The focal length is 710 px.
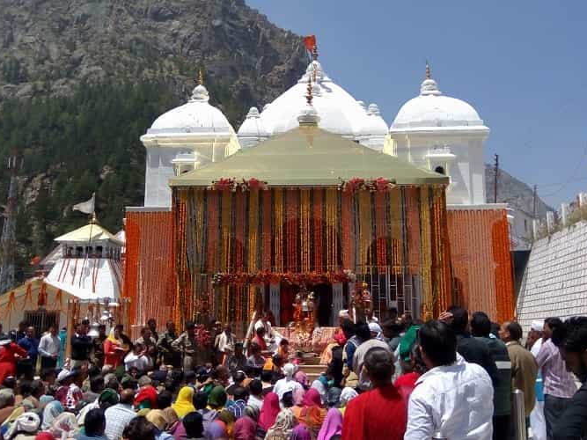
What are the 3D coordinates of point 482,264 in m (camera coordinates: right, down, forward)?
(5.30, 1.25, 19.96)

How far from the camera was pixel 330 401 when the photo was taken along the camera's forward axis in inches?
299

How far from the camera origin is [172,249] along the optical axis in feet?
66.4

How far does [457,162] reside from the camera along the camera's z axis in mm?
23592

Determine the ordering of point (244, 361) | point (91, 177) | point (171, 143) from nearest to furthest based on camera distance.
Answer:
point (244, 361)
point (171, 143)
point (91, 177)

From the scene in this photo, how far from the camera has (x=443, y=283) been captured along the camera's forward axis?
1826cm

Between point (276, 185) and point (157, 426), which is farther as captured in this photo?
point (276, 185)

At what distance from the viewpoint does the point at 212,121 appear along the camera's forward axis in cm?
2483

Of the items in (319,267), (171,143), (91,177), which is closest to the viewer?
(319,267)

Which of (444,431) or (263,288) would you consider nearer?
(444,431)

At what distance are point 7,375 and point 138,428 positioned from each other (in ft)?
18.0

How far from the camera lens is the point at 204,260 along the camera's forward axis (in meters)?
18.4

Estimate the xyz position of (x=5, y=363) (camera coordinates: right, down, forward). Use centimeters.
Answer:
(-402, 200, 975)

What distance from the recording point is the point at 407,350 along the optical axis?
21.2ft

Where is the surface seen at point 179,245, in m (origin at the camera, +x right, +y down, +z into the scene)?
(-3.00, 0.68, 18.42)

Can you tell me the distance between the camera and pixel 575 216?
732 inches

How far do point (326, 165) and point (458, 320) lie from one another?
13.6 m

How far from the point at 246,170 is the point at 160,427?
12935 mm

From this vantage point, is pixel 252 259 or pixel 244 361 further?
pixel 252 259

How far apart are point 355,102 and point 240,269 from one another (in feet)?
41.5

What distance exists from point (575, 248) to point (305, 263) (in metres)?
7.02

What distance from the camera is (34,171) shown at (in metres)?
67.4

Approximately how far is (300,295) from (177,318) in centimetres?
325
